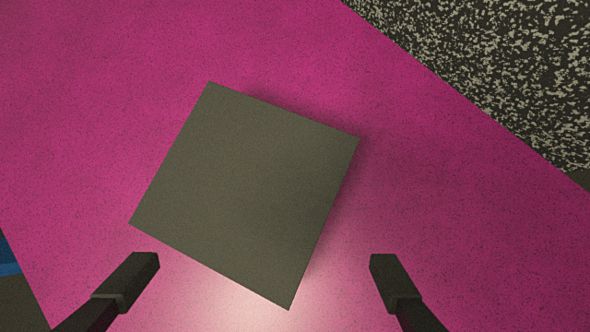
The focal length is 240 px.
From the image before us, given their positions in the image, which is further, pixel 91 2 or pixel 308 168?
pixel 91 2

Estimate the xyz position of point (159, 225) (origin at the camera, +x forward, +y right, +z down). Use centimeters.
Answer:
(19.9, -11.5, 5.0)

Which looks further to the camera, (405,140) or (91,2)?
(91,2)

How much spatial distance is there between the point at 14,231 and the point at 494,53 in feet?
2.690

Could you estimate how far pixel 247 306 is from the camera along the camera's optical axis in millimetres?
243

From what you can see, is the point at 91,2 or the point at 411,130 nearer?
the point at 411,130

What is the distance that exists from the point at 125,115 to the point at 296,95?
0.733ft

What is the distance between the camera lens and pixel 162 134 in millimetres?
297

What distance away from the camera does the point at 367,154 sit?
26.7 cm

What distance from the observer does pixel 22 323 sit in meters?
1.046

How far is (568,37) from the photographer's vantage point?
0.374m

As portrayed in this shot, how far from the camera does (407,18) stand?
0.570 meters

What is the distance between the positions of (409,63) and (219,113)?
0.233 meters

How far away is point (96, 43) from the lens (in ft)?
1.115

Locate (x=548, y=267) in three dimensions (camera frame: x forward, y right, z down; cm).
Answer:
(22.6, 24.2, 9.7)

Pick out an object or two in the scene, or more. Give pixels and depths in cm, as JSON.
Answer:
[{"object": "box", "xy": [247, 190], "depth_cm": 19.9}]

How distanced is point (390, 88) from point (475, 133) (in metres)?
0.105

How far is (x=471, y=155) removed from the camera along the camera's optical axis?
10.10 inches
